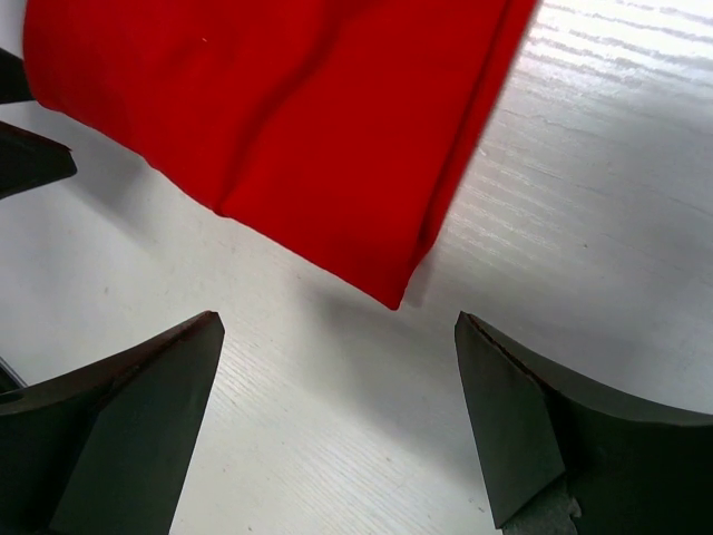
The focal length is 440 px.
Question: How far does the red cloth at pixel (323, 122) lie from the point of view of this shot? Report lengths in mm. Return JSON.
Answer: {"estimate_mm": 159}

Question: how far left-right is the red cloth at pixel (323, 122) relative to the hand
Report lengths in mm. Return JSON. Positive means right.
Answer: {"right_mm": -6}

